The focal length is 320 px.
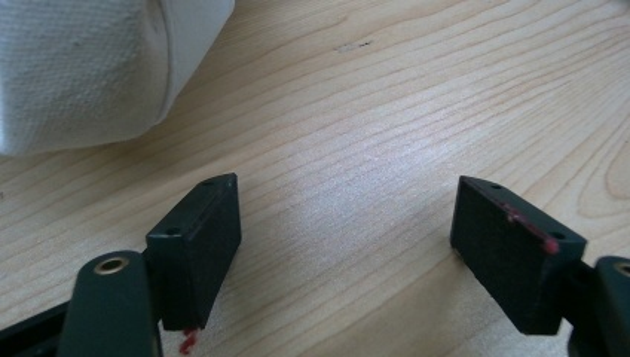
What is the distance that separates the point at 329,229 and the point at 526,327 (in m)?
0.058

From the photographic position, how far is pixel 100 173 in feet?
0.383

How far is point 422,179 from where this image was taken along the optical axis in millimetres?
116

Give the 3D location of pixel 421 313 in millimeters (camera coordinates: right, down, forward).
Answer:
(31, 39, 94)

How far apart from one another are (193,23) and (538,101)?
0.447 ft

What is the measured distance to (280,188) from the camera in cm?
11.4

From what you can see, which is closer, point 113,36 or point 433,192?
point 113,36

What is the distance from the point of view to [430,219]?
0.109 m

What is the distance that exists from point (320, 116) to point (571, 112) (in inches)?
4.06

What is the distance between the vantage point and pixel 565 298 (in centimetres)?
6.2

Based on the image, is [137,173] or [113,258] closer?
[113,258]

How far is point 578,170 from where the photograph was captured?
118mm

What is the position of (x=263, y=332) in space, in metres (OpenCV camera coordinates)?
(-0.015, 0.044, 0.092)

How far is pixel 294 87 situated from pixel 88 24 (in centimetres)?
9.7

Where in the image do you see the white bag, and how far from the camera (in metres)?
[91,67], 0.051 metres

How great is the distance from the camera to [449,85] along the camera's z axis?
0.454ft

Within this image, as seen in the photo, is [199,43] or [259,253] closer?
[199,43]

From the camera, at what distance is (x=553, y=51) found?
14.9 cm
